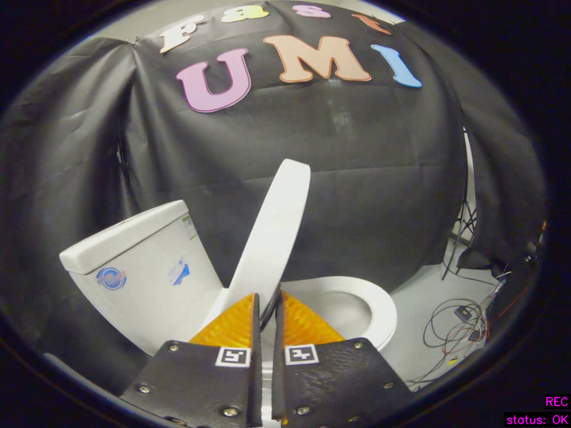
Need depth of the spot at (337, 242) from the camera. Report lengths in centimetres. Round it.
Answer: The depth is 73 centimeters.
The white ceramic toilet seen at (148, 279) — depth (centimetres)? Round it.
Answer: The camera is 27 centimeters from the white ceramic toilet seen at (148, 279).
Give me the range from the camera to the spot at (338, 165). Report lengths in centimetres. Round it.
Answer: It's roughly 65 centimeters from the lens.
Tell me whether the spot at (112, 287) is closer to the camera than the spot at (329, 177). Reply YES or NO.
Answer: YES
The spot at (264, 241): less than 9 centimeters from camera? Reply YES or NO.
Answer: NO
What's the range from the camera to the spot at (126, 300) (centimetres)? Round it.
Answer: I'd estimate 20 centimeters.
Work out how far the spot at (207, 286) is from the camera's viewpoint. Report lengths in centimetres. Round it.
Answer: The spot at (207, 286) sits about 47 centimeters away.
